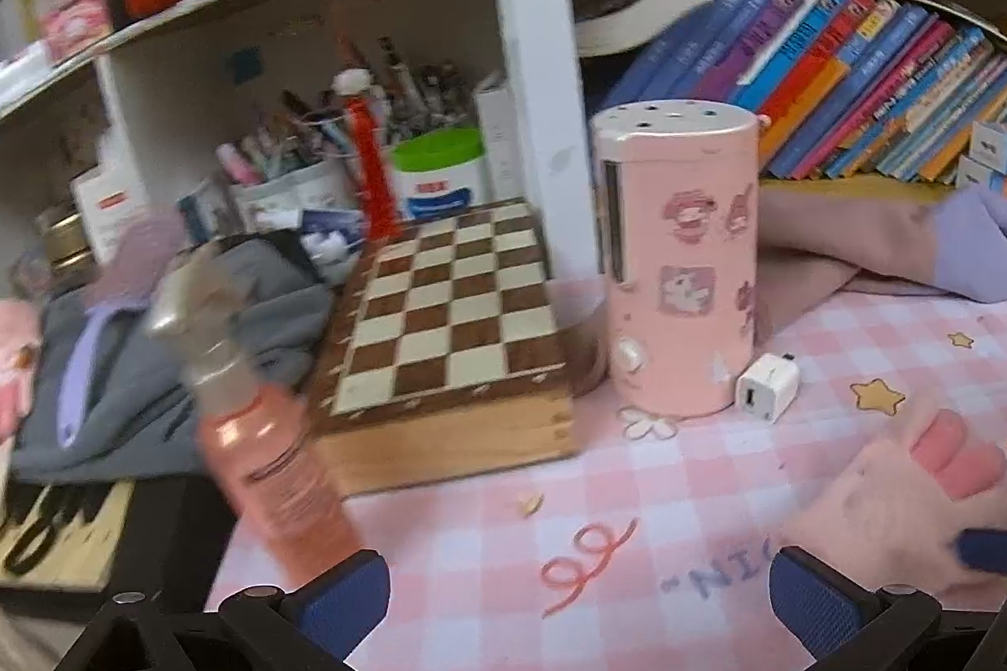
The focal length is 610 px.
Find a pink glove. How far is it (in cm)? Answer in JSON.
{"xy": [889, 520], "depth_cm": 25.7}
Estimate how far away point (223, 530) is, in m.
0.306
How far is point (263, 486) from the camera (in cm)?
20.8
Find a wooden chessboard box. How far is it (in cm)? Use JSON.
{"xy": [442, 369], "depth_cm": 31.8}
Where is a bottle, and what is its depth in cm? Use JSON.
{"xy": [256, 450], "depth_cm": 20.2}
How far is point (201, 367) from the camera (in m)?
0.182
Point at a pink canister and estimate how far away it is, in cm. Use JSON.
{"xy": [677, 163], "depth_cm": 25.0}
